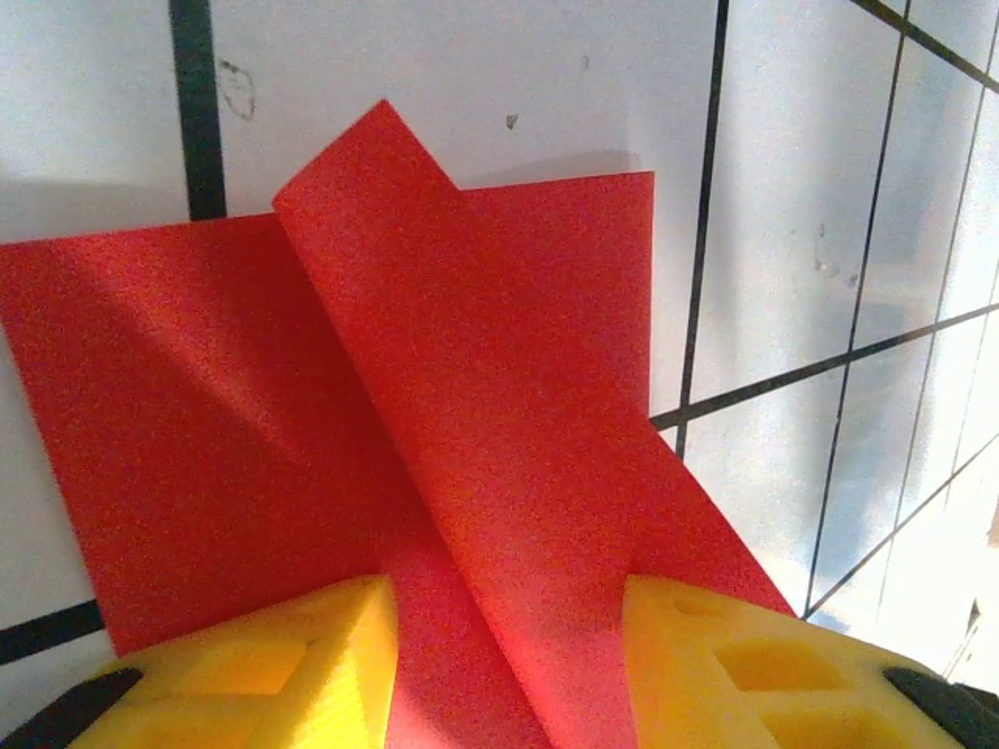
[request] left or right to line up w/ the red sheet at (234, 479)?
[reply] Left, that's it.
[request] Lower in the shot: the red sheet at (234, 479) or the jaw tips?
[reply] The jaw tips are lower in the shot.
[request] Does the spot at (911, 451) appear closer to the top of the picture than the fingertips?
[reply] Yes.
